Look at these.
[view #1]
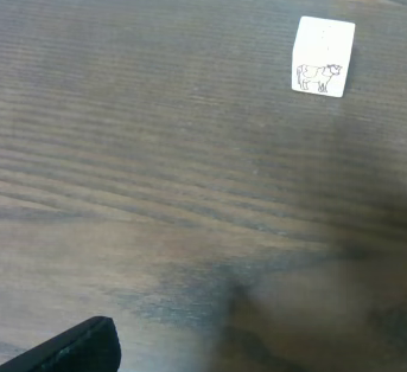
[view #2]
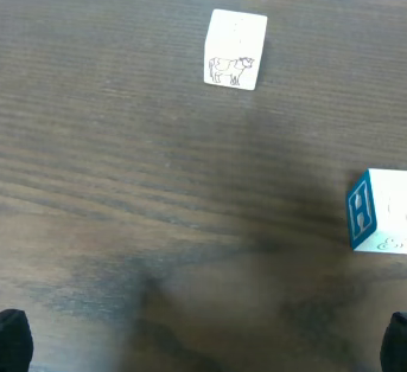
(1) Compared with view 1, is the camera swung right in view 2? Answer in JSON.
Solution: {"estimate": "yes"}
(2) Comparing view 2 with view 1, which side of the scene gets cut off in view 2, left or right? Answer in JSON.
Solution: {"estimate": "left"}
